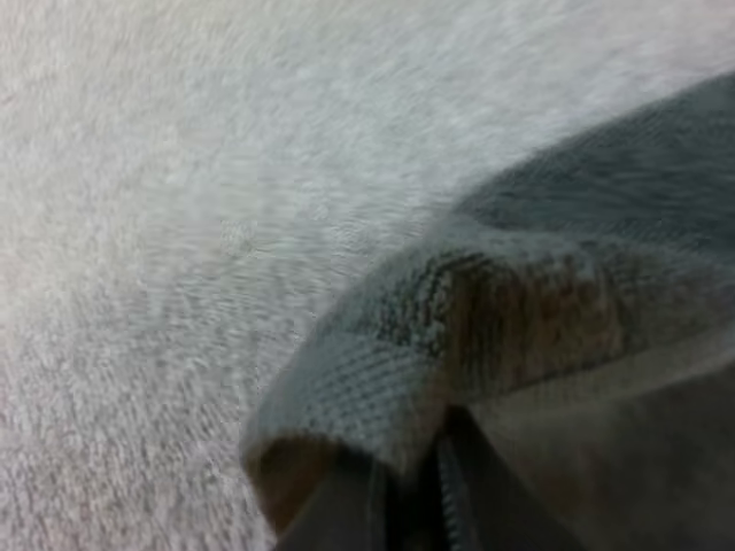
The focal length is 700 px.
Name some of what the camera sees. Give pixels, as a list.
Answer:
- cloth (482, 333)

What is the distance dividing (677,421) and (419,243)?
0.287 feet

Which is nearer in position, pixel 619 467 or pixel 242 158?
pixel 619 467

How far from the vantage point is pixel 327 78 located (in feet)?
0.753

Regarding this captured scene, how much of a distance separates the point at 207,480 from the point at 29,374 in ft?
0.195

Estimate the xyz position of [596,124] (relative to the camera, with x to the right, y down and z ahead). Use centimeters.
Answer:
(6.8, -5.2, 22.3)

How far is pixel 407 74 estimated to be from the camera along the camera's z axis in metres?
0.230

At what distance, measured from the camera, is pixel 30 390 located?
197 millimetres

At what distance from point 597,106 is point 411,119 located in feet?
0.198

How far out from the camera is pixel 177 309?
204mm

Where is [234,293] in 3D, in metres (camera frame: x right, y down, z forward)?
(-0.044, 0.002, 0.206)

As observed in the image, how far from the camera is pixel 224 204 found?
0.705 ft

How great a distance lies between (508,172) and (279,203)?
0.231 feet

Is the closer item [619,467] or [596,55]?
[619,467]

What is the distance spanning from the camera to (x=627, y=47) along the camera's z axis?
235 mm

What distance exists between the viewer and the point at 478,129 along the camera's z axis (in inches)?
8.84

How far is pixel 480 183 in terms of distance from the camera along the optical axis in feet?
0.709
